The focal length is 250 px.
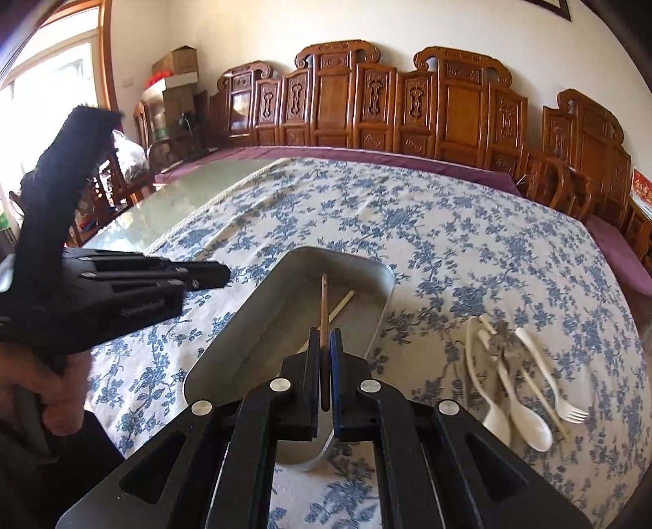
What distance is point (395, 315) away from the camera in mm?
273

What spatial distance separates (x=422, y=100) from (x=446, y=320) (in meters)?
1.239

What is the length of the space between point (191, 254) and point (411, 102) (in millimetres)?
1254

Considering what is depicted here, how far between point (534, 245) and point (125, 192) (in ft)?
6.033

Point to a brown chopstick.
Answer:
(324, 301)

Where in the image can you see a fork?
(570, 411)

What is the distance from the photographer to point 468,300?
278mm

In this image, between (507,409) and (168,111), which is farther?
(168,111)

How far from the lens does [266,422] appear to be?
6.1 centimetres

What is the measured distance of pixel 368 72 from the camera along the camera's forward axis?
3.327 feet

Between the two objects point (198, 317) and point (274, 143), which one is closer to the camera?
point (198, 317)

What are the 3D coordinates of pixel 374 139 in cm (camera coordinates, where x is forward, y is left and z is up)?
(119.1, -27.1, 72.8)

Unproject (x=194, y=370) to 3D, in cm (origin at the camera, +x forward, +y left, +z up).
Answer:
(17.5, 10.6, -7.9)

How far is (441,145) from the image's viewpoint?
1050mm

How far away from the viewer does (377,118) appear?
3.698 feet

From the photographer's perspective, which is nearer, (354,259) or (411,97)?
(354,259)

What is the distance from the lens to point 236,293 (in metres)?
0.314

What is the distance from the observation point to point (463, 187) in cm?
54.3

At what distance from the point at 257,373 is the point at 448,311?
0.224 meters

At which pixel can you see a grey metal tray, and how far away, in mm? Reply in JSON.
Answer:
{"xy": [245, 309], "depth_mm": 227}
